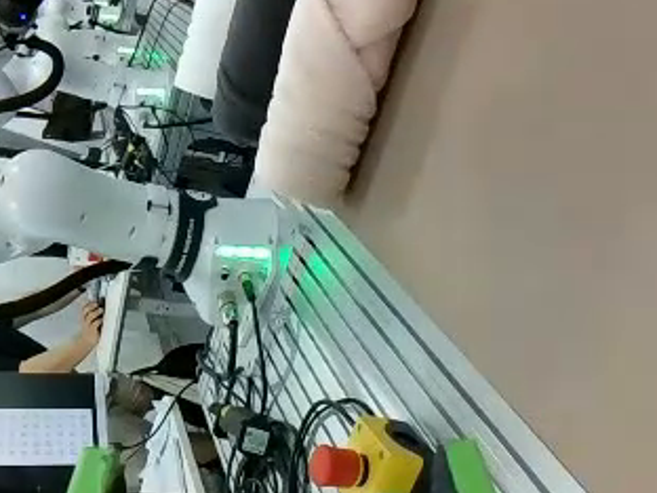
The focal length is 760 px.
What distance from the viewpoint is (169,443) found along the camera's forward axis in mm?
1281

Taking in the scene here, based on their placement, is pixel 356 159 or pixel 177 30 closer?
pixel 356 159

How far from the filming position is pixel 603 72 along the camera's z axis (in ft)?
1.127

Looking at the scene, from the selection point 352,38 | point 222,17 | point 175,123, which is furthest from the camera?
point 175,123

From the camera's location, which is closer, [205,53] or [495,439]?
[495,439]

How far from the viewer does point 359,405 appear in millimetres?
787

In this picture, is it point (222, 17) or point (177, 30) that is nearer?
point (222, 17)

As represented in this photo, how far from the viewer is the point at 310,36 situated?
512 mm

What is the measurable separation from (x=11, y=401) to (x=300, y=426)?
27.00 inches

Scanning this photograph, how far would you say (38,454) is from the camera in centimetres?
120.6

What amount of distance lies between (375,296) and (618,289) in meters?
0.493

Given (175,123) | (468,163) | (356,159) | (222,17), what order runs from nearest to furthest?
1. (468,163)
2. (356,159)
3. (222,17)
4. (175,123)

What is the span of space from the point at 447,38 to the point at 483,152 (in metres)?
0.101

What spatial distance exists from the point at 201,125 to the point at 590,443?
1825 mm

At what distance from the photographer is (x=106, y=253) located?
1005 mm

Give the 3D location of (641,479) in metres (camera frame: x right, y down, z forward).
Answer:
(0.126, 0.091, 0.279)

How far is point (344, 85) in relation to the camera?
0.515 m

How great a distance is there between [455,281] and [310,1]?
0.222m

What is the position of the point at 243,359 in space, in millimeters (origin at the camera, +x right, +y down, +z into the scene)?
(-124, 163, 1100)

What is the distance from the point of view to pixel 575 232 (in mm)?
344

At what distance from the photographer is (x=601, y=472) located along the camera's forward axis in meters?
0.299

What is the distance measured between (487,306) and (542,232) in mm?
55

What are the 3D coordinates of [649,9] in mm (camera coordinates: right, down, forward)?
(147, -109, 318)
